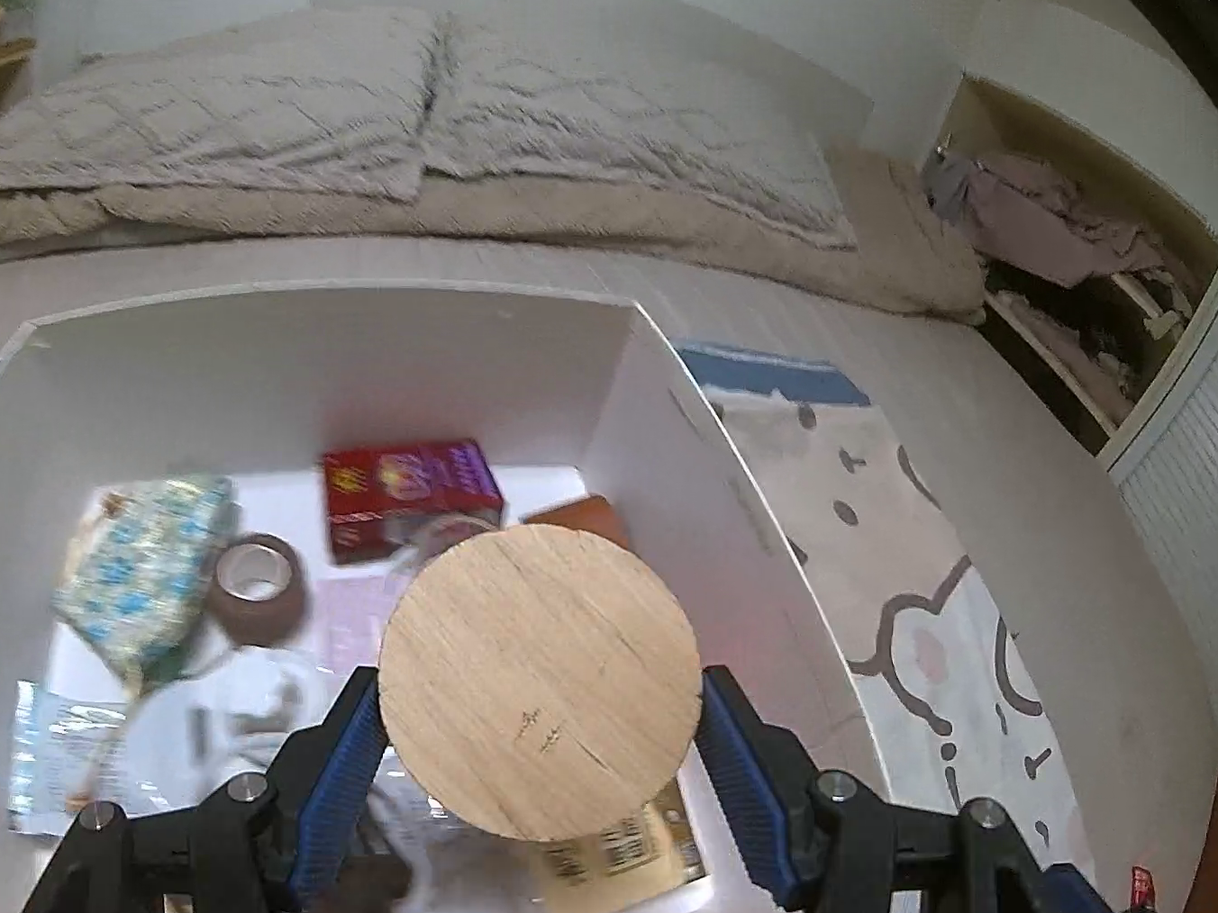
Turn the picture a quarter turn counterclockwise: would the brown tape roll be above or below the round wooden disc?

below

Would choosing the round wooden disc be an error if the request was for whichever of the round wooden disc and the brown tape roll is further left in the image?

yes

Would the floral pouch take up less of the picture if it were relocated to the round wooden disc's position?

no

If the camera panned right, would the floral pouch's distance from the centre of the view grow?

yes

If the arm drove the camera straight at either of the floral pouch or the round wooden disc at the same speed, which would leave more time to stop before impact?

the floral pouch

